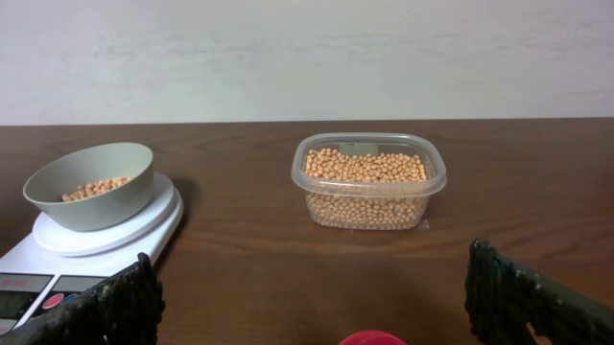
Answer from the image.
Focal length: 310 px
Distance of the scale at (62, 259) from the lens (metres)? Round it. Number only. 0.30
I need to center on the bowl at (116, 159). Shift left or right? left
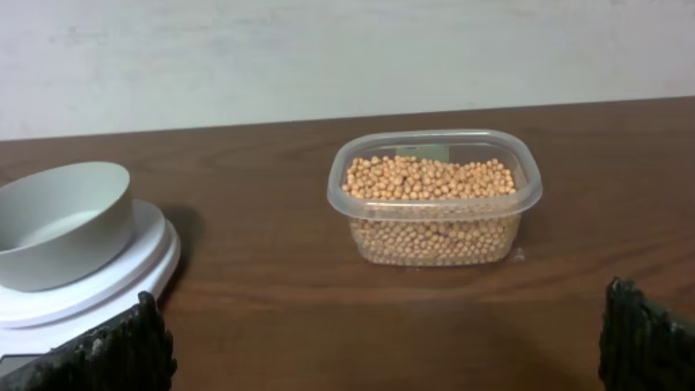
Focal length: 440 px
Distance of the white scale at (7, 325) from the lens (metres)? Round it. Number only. 0.30
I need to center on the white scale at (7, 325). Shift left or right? left
